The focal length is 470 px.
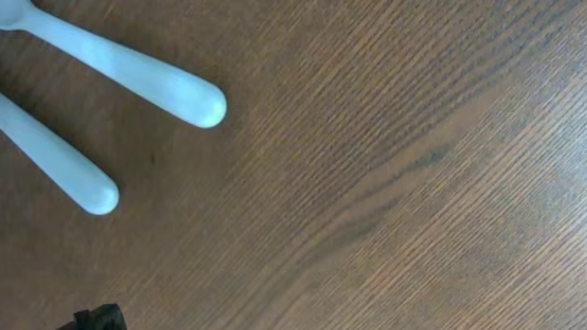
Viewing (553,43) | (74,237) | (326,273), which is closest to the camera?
(553,43)

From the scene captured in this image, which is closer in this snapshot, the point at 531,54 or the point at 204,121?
the point at 531,54

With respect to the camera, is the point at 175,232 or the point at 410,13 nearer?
the point at 410,13

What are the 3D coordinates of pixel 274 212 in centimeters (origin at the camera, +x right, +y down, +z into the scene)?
(-0.9, 2.4, 24.4)

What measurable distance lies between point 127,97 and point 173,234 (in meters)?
0.074

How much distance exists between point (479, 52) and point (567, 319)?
0.143m

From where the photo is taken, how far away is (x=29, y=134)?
25.3 centimetres

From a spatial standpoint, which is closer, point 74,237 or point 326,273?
point 326,273

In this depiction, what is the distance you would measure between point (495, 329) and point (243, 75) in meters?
0.183

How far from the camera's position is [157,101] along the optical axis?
239 mm

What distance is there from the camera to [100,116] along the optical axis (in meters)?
0.253

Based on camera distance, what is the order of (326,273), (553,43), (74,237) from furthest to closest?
1. (74,237)
2. (326,273)
3. (553,43)

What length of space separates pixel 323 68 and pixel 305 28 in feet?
0.069

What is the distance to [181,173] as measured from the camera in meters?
0.250

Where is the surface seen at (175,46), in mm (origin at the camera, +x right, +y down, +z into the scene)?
(-57, -58, 239)

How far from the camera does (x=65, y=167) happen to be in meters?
0.253

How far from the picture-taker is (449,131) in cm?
21.9

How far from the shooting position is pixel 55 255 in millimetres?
273

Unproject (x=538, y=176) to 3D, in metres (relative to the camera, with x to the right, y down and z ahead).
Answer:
(0.119, 0.006, 0.214)

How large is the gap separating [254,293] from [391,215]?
0.278 ft

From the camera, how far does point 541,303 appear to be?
225mm

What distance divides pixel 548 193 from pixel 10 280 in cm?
29.3

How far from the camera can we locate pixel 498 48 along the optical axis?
0.208m
